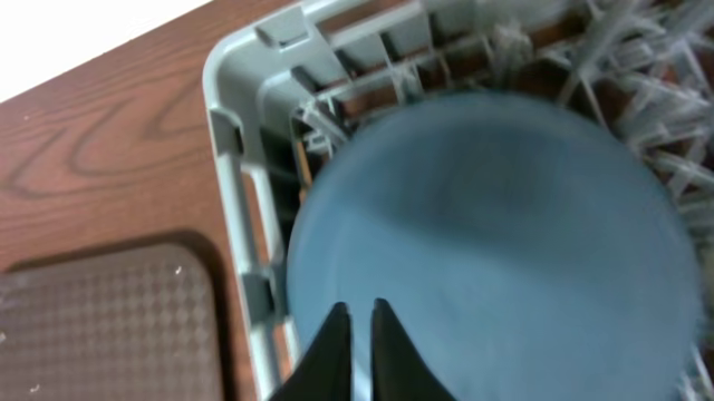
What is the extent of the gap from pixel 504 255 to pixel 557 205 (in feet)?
0.10

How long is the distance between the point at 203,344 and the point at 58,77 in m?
0.34

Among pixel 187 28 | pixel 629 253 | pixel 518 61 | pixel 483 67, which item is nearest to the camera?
pixel 629 253

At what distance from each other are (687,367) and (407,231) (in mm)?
120

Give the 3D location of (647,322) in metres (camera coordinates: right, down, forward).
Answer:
(0.112, 0.047, 0.137)

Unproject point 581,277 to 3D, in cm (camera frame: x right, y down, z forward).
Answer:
(9.1, 3.2, 14.3)

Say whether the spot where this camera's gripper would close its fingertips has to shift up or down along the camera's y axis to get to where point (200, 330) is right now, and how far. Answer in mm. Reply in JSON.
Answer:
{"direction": "down", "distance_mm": 77}

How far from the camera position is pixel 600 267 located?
5.60 inches

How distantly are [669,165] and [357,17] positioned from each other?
207 mm

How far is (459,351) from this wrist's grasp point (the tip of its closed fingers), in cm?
7.9

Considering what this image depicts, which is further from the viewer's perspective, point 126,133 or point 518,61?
point 126,133

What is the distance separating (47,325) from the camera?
356mm

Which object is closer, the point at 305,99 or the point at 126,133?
the point at 305,99

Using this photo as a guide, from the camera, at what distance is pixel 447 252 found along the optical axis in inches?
6.24

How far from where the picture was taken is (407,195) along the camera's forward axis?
167 mm

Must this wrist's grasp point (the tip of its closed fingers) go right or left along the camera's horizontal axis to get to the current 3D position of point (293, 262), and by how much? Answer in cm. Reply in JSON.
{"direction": "left", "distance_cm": 3.1}

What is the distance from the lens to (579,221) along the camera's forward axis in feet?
0.48

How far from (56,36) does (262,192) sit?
0.30 metres

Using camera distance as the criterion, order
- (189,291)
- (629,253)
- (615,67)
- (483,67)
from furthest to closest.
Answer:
(189,291)
(483,67)
(615,67)
(629,253)

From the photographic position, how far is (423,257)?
6.34 inches

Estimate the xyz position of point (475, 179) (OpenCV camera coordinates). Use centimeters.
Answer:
(5.4, -0.8, 16.0)

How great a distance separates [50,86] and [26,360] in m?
0.29

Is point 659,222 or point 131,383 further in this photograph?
point 131,383

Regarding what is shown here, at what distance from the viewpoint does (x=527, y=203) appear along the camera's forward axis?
0.15 meters

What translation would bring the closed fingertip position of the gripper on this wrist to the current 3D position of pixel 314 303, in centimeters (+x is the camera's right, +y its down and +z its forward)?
(-1.9, 1.6, 8.2)

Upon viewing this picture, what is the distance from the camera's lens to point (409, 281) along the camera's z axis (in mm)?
161

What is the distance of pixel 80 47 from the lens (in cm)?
36.4
